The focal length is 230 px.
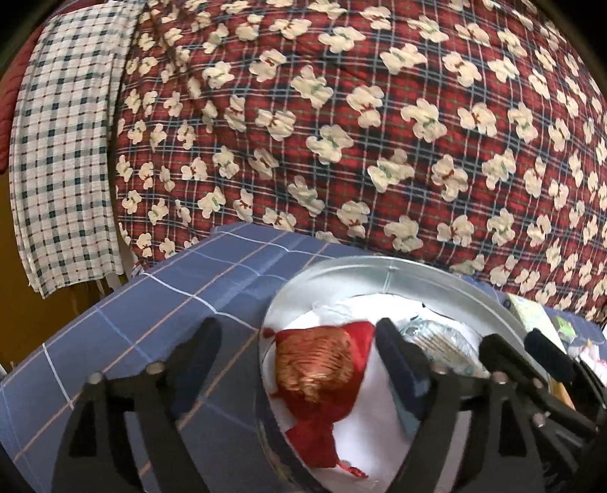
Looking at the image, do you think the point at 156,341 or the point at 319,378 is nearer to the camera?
the point at 319,378

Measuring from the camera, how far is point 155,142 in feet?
1.55

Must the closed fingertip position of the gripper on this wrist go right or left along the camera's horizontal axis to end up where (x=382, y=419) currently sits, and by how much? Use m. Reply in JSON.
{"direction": "right", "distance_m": 0.066}

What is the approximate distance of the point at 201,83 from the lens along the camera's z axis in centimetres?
35.7

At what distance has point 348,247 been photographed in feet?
1.42

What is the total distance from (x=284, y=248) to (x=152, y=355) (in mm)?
277

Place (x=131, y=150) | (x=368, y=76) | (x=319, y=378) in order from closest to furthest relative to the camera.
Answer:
(x=319, y=378), (x=368, y=76), (x=131, y=150)

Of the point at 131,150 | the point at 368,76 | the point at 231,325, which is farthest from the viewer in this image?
the point at 131,150

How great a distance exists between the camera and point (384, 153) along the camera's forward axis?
1.066 ft

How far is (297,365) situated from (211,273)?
0.20 meters

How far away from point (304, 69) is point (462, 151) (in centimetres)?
29.5

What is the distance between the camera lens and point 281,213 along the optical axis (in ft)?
1.55

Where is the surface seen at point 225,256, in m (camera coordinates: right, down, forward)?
(-0.111, -0.006, 0.348)

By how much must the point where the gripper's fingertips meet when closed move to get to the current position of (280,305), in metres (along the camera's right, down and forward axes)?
(-0.012, 0.002, 0.053)

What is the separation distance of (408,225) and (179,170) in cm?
53.6

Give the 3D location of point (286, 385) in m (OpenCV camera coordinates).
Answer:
(-0.007, 0.088, 0.145)

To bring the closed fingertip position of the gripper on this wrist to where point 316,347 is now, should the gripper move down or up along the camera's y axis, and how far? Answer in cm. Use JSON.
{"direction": "down", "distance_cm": 2.9}

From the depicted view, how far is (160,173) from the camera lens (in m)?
0.52

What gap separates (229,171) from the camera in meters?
0.47

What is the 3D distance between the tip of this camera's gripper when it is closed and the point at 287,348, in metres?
0.05

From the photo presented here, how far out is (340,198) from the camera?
0.39m

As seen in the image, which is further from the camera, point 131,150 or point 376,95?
point 131,150

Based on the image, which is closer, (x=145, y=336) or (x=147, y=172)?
(x=145, y=336)

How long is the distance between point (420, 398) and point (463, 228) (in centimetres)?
38.0

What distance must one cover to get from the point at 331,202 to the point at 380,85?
229 millimetres

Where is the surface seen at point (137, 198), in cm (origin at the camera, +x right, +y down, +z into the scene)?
(-46.9, -18.0, 55.1)

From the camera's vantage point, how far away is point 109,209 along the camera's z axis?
530mm
